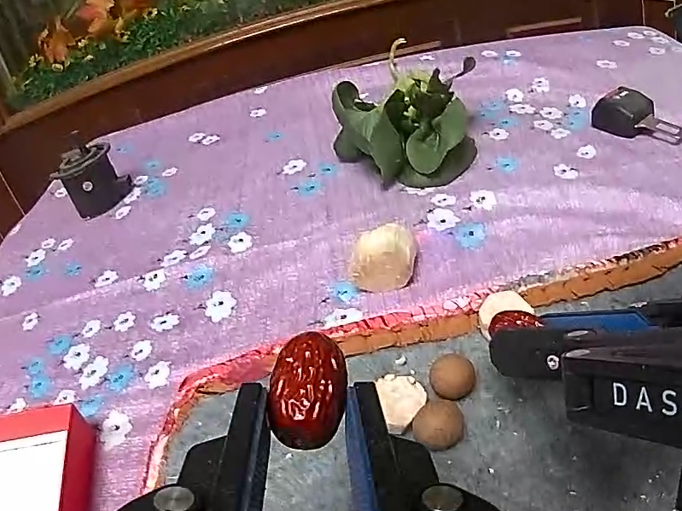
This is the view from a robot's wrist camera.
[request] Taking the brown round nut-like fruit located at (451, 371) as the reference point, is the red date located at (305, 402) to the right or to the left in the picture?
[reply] left
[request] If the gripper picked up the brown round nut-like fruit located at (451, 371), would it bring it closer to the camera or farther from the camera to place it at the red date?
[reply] closer
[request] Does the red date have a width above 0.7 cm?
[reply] yep
